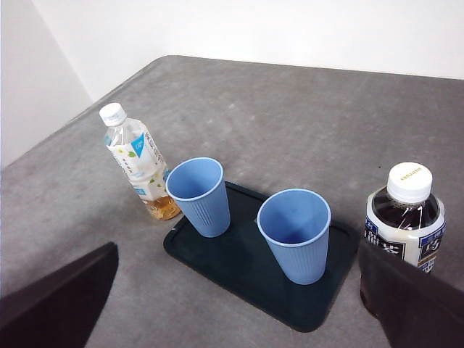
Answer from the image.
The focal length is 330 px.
Q1. How wide does the bottle at 129,141 measure?
A1. About 55 millimetres.

Q2. What's the as-the-crow-flies distance from the bottle at 129,141 to the label at 139,157?
A2. It comes to 27 millimetres.

